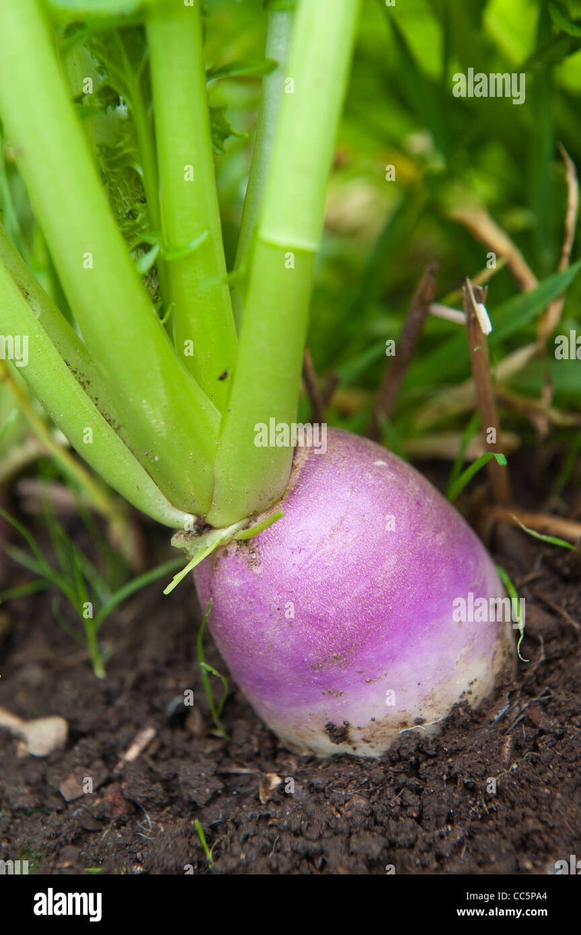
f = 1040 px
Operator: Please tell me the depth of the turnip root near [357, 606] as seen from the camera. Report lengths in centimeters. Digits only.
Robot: 24.9
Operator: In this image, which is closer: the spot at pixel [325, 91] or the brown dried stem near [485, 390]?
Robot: spot at pixel [325, 91]
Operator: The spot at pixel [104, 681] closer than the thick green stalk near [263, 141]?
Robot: no
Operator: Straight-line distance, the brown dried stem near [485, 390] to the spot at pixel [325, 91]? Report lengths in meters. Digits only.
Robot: 0.100
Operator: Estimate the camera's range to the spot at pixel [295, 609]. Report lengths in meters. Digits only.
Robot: 0.250
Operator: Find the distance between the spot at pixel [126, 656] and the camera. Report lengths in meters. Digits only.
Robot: 0.324
